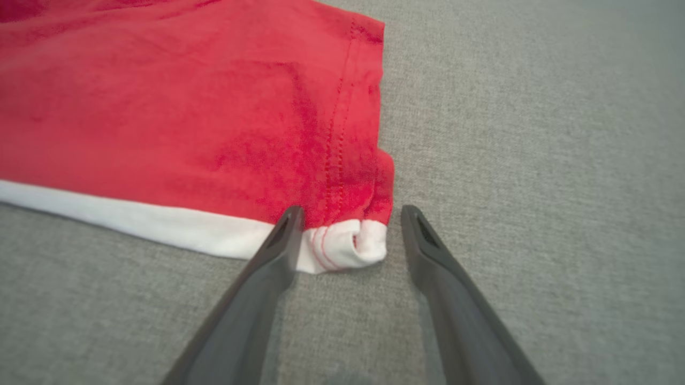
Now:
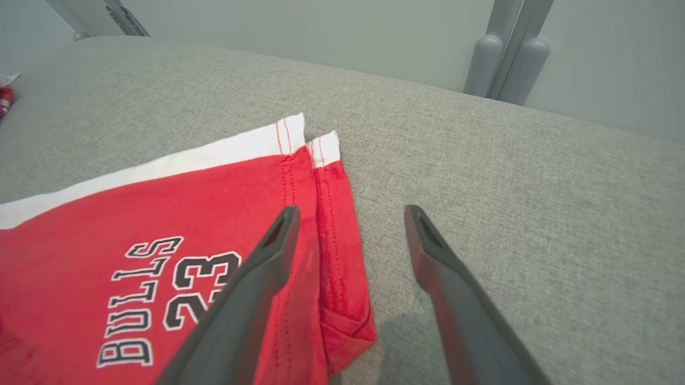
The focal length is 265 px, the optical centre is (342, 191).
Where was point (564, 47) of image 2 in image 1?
out of view
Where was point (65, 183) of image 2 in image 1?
out of view
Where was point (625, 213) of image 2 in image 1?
out of view
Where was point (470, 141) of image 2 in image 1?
out of view
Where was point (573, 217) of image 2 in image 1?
out of view
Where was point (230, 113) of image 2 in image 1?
out of view
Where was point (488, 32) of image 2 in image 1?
out of view
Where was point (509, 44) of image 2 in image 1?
out of view
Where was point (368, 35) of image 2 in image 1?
out of view
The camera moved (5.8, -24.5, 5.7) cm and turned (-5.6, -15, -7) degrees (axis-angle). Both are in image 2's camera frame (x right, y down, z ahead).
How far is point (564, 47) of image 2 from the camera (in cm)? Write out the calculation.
Same point in image 1: out of view, so can't triangulate
Depth by eye ≈ 36.8 cm
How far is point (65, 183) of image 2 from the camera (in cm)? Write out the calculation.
Same point in image 1: out of view, so can't triangulate
Depth by eye ≈ 20.1 cm
